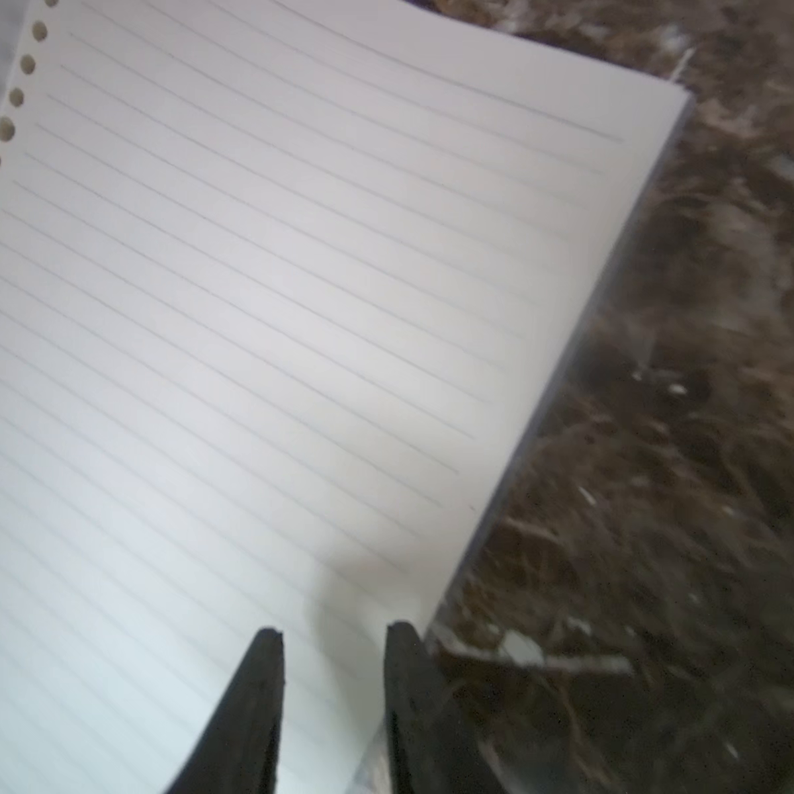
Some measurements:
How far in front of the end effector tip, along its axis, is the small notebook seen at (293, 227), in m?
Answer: 0.066 m
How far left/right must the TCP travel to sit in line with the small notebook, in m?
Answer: left: 0.012 m
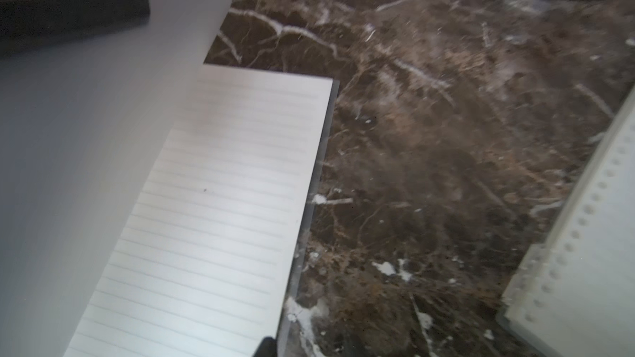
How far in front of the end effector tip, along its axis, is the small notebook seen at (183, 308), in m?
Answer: 0.054 m
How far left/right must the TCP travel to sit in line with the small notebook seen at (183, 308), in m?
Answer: left: 0.086 m
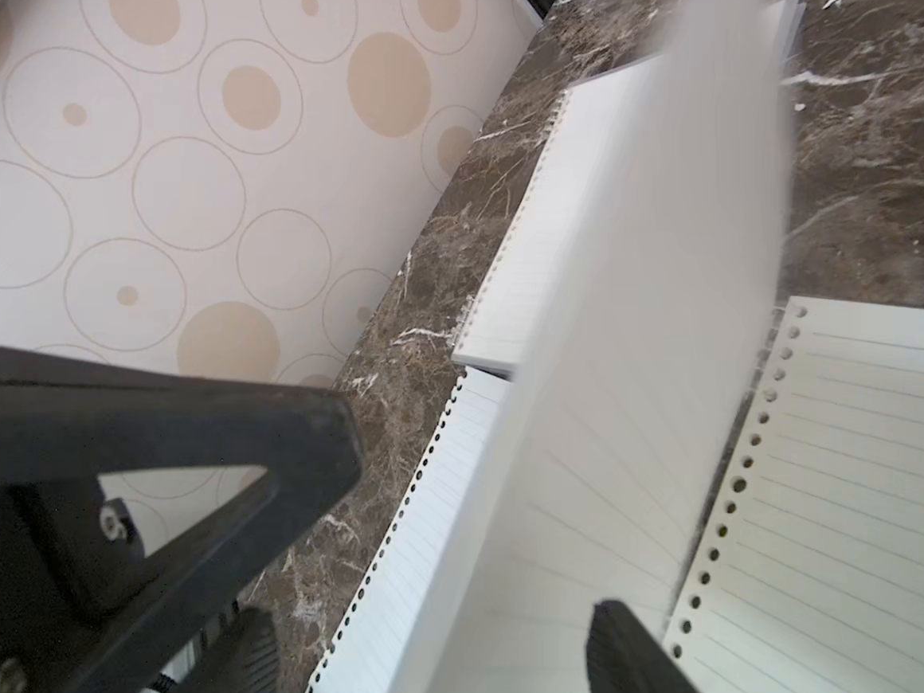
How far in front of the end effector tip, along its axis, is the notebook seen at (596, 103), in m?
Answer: 0.406 m
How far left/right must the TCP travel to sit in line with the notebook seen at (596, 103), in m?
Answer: right: 0.132 m
